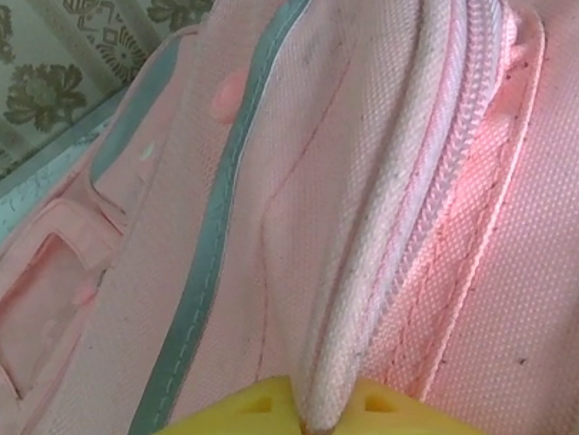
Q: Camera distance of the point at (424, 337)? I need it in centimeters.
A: 9.0 centimeters
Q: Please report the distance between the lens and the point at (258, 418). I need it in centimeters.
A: 7.7 centimeters
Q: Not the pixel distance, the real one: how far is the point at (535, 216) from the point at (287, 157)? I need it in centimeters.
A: 4.7 centimeters
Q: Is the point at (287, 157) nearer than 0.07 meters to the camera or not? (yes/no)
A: no
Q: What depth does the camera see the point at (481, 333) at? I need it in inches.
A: 3.5 inches
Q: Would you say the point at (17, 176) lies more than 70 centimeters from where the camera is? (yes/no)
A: no
